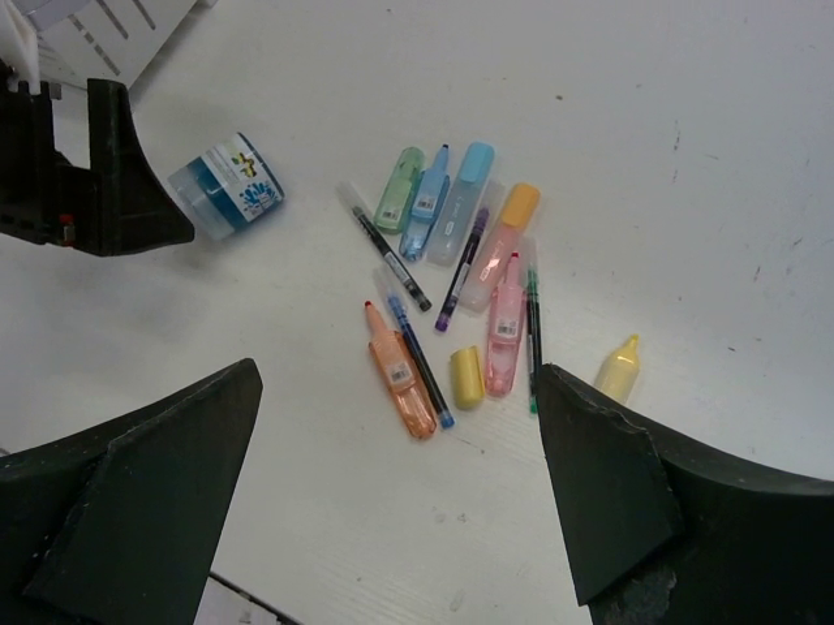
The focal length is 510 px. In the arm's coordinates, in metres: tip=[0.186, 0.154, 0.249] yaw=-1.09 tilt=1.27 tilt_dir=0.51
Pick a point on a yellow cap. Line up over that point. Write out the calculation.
Yellow cap: pixel (467, 378)
Going straight down, the gripper lands at: (442, 463)
Offset right in the picture ≈ 0.019 m
Offset up in the picture ≈ 0.058 m
Picture right, in the arm's axes = (cos(yaw), sin(yaw)) = (cos(-1.09), sin(-1.09)) = (0.462, -0.887)
Picture up, in the arm's axes = (-sin(yaw), cos(yaw)) = (0.887, 0.462)
Move = offset right · picture right + offset up · picture up = 0.019 · (0.462, -0.887) + 0.058 · (0.887, 0.462) = (0.060, 0.010) m
New position = tip + move = (0.186, 0.154) + (0.060, 0.010) = (0.246, 0.164) m
Distance to move = √(0.060² + 0.010²) = 0.061 m
Lined up before moving (within 0.02 m)? 0.061 ≥ 0.02, so no
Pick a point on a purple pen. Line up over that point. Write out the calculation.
Purple pen: pixel (493, 194)
Going straight down, the gripper lands at: (442, 463)
Offset right in the picture ≈ 0.045 m
Offset up in the picture ≈ 0.223 m
Picture right, in the arm's axes = (cos(yaw), sin(yaw)) = (cos(-1.09), sin(-1.09)) = (0.462, -0.887)
Picture up, in the arm's axes = (-sin(yaw), cos(yaw)) = (0.887, 0.462)
Move = offset right · picture right + offset up · picture up = 0.045 · (0.462, -0.887) + 0.223 · (0.887, 0.462) = (0.219, 0.063) m
New position = tip + move = (0.186, 0.154) + (0.219, 0.063) = (0.405, 0.217) m
Distance to move = √(0.219² + 0.063²) = 0.228 m
Lined up before moving (within 0.02 m)? 0.228 ≥ 0.02, so no
